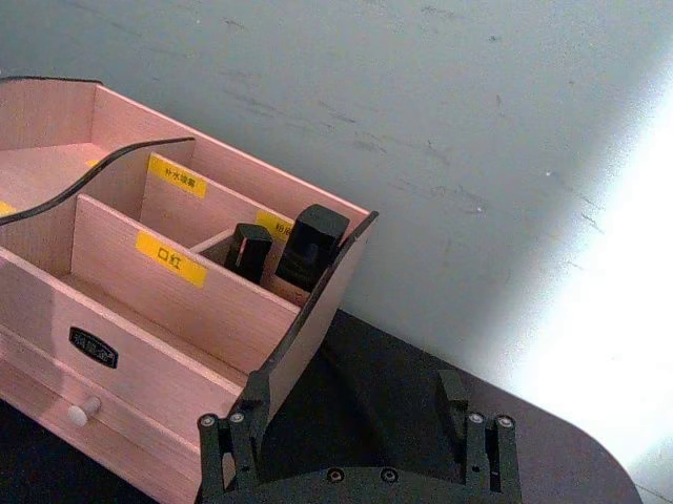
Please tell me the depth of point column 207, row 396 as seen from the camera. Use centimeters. approx. 19.1 centimeters
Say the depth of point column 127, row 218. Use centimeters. approx. 25.0 centimeters
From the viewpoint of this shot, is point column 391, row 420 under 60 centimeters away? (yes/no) yes
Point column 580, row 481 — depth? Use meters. approx. 0.340 meters
